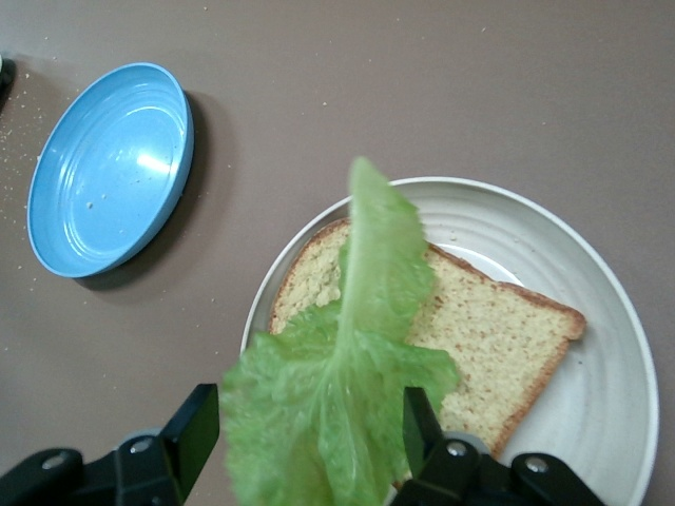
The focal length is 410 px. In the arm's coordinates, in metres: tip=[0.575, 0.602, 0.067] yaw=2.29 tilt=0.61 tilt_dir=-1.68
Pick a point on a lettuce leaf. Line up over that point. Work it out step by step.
Lettuce leaf: at (312, 395)
Where the gripper would land: (324, 402)
Error right in the picture: about -0.005 m
Error up in the picture: about 0.003 m
Picture right, in the arm's axes = (cos(yaw), sin(yaw)) = (cos(2.29), sin(2.29)) = (-0.659, 0.752)
Picture up, in the arm's axes = (-sin(yaw), cos(yaw)) = (-0.752, -0.659)
Move = error right * picture right + error up * picture up = -0.005 * (-0.659, 0.752) + 0.003 * (-0.752, -0.659) = (0.001, -0.006) m
New position = tip + move = (0.575, 0.602) + (0.001, -0.006) = (0.576, 0.596) m
Distance to move = sqrt(0.001^2 + (-0.006)^2) = 0.006 m
Lined up before the move (within 0.02 m)? 0.006 < 0.02, so yes
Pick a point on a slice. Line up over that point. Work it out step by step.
Slice: at (507, 336)
Where the gripper would land: (324, 402)
Error right in the picture: about 0.074 m
Error up in the picture: about 0.027 m
Picture right, in the arm's axes = (cos(yaw), sin(yaw)) = (cos(2.29), sin(2.29)) = (-0.659, 0.752)
Picture up, in the arm's axes = (-sin(yaw), cos(yaw)) = (-0.752, -0.659)
Move = error right * picture right + error up * picture up = 0.074 * (-0.659, 0.752) + 0.027 * (-0.752, -0.659) = (-0.069, 0.038) m
New position = tip + move = (0.575, 0.602) + (-0.069, 0.038) = (0.506, 0.640) m
Distance to move = sqrt((-0.069)^2 + 0.038^2) = 0.079 m
Lined up before the move (within 0.02 m)? 0.079 >= 0.02, so no
